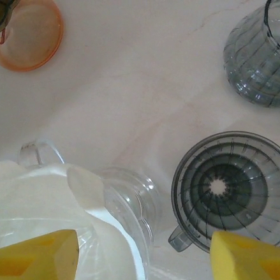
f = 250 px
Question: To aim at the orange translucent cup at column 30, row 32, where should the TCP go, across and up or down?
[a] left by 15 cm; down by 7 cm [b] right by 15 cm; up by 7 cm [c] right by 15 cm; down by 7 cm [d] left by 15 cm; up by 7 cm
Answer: [d] left by 15 cm; up by 7 cm

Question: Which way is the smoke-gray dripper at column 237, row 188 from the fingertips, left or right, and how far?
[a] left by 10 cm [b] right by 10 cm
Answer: [b] right by 10 cm

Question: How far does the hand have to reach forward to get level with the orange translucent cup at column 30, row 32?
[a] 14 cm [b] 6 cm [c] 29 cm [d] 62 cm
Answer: [c] 29 cm

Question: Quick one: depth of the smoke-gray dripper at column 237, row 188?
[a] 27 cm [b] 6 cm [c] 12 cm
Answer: [a] 27 cm

